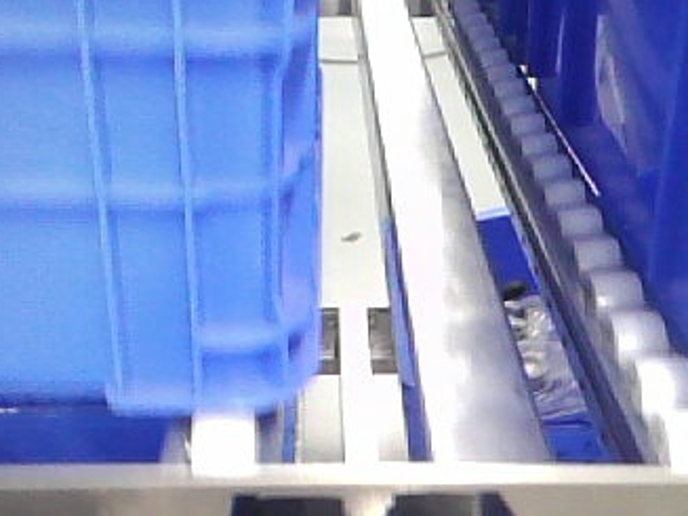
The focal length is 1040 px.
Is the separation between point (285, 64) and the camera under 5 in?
No
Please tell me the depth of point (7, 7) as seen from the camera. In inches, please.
~11.5 in
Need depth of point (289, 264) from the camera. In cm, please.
~35.4 cm
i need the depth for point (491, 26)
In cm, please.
~82.9 cm
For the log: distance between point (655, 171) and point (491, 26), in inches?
~15.9 in
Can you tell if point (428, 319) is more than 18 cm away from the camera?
Yes
